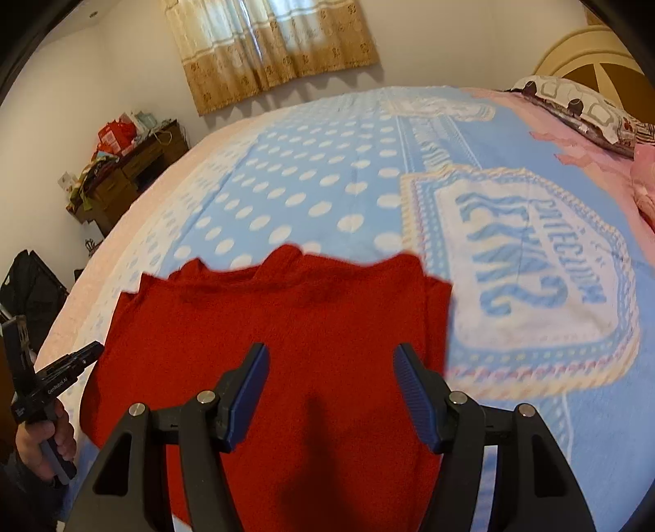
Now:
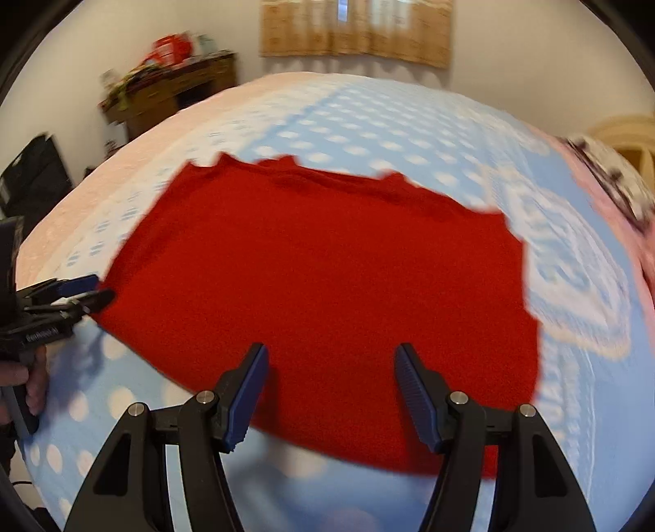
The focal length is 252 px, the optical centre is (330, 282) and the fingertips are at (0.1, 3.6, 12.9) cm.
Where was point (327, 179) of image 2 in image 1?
[218, 284]
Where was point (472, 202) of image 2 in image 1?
[382, 245]
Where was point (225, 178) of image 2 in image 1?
[147, 302]
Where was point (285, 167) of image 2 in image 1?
[188, 279]
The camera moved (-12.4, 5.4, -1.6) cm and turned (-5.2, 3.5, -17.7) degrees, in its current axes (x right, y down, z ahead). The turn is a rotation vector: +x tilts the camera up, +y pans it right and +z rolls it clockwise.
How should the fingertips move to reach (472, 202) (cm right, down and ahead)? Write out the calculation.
In image 1: (382, 245)
Lens distortion: too large to triangulate
Estimated depth ~ 26.2 cm
Right of the camera ~ 17.5 cm
Down from the camera ~ -9.8 cm
From the fingertips = (right, down, depth) - fingertips = (17.5, -9.8, 26.2) - (0.1, 3.6, 12.9) = (17.4, -13.4, 13.3) cm
Would the fingertips close on that exact spot? no
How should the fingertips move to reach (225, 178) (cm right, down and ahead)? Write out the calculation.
In image 1: (147, 302)
Lens distortion: too large to triangulate
Estimated depth ~ 27.1 cm
Right of the camera ~ -12.9 cm
Down from the camera ~ -12.7 cm
From the fingertips = (right, down, depth) - fingertips = (-12.9, -12.7, 27.1) - (0.1, 3.6, 12.9) = (-13.0, -16.3, 14.2) cm
Would the fingertips close on that exact spot? no
